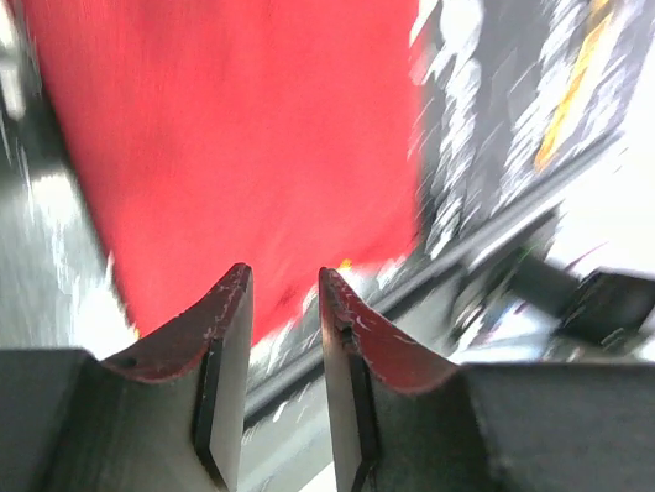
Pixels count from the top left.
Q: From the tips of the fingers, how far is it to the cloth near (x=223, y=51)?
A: approximately 87 millimeters
